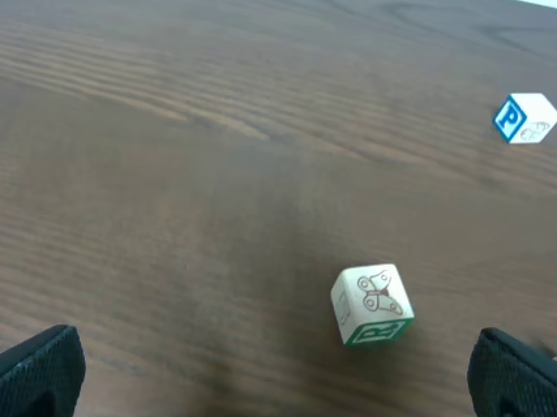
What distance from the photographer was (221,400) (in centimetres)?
20.0

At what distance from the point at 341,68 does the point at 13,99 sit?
0.876 ft

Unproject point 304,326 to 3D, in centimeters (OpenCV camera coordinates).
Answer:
(1.4, 6.3, 22.8)

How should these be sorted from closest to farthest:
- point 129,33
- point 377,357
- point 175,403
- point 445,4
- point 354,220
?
point 175,403
point 377,357
point 354,220
point 129,33
point 445,4

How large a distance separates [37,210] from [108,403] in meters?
0.124

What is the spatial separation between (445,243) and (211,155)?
167 millimetres

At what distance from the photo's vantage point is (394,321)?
0.676ft

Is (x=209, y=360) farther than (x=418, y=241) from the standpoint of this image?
No

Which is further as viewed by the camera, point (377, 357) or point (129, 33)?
point (129, 33)

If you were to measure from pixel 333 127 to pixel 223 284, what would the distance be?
16.0 centimetres

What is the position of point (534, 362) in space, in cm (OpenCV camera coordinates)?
(4.6, 2.8, 7.6)

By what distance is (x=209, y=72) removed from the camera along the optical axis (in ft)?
1.157

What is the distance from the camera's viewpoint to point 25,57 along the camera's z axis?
335mm

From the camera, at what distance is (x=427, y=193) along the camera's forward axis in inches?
11.83

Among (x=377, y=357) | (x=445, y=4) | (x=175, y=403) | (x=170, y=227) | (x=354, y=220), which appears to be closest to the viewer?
(x=175, y=403)

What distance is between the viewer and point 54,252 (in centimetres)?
23.5

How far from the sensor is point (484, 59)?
1.398 feet

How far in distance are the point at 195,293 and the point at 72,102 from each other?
7.23 inches

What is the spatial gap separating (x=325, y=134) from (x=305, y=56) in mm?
104

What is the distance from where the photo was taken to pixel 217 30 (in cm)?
39.4

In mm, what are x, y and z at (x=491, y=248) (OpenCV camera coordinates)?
(139, 26, 278)

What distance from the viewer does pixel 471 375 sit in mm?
97

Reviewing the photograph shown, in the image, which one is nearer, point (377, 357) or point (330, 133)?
point (377, 357)
